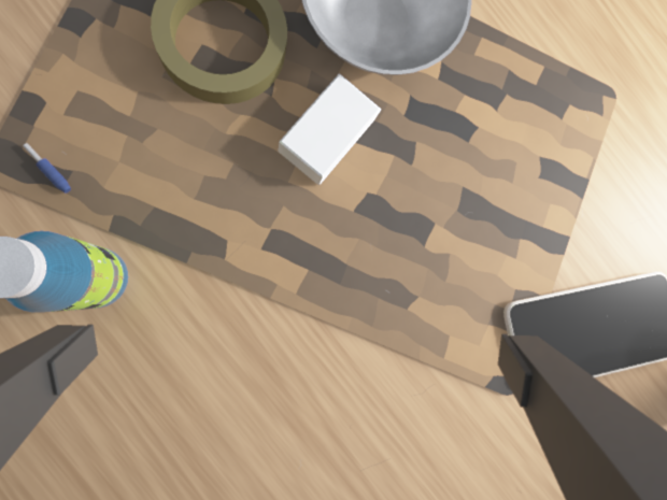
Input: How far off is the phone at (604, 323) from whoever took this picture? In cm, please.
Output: Close to 42.6 centimeters.
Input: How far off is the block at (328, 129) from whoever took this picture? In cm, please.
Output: Close to 38.4 centimeters.
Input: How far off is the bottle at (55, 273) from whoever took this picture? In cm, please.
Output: Close to 26.4 centimeters.
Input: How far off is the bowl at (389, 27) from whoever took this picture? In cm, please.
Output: Close to 42.6 centimeters.
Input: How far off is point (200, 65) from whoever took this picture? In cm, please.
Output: Close to 40.2 centimeters.
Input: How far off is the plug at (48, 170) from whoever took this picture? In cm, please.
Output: Close to 36.9 centimeters.
